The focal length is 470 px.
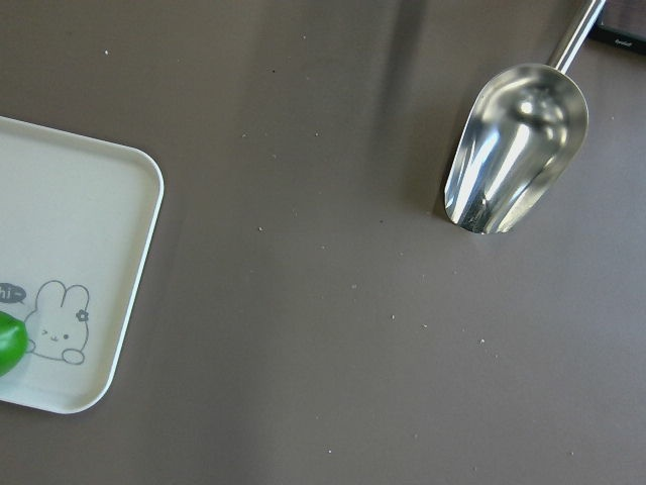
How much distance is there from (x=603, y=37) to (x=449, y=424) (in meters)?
0.389

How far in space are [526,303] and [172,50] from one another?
39.2cm

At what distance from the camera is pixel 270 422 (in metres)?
0.388

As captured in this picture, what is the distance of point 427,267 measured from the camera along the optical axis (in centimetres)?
41.4

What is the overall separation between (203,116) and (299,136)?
0.087 metres

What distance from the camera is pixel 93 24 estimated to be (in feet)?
1.380

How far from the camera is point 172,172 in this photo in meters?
0.409

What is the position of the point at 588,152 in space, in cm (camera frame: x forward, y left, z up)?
(43.7, -24.8, 8.3)

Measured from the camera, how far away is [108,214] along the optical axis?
39.9 cm

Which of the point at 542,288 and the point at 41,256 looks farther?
the point at 542,288

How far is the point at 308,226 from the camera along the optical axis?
41.1 centimetres

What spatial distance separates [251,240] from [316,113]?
5.11 inches

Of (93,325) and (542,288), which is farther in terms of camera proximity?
(542,288)

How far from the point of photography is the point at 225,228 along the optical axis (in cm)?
40.6

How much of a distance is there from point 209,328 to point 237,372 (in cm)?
4.3

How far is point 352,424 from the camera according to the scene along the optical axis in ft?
1.288

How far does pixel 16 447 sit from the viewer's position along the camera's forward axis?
37.3cm

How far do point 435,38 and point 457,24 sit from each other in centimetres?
2.7

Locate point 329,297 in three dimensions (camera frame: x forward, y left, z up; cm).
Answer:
(40.5, -0.5, -4.9)

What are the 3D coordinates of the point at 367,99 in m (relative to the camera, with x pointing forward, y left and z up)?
(0.429, -0.040, 0.130)
